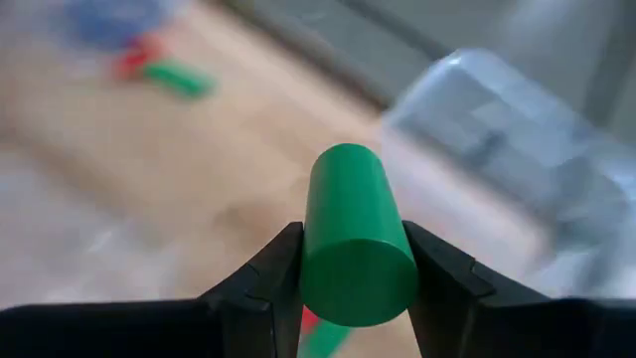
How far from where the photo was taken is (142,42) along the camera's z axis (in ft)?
1.570

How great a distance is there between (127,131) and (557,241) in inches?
23.62

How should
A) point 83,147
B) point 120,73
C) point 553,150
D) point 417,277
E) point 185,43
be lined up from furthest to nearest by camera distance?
point 185,43
point 120,73
point 83,147
point 553,150
point 417,277

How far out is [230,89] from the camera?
0.471 meters

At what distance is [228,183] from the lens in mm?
411

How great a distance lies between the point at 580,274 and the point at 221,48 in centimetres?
60.6

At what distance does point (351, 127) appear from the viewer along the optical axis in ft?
1.568

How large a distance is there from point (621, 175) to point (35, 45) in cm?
74.3

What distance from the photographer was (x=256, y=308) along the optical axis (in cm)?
5.4

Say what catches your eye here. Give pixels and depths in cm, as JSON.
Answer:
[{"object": "green cylinder-shaped block", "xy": [357, 239], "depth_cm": 7.7}]

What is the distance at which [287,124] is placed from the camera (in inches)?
18.21

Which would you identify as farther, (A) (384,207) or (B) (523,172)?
(B) (523,172)

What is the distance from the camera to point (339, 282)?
0.267 ft

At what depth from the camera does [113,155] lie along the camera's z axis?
401 mm

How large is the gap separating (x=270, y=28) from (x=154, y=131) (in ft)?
0.825

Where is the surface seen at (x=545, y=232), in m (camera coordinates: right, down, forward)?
(0.315, 0.075, 0.457)

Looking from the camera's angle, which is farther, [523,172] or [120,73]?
[120,73]

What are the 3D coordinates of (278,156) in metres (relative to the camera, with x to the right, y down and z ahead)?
(-0.062, -0.031, 0.439)
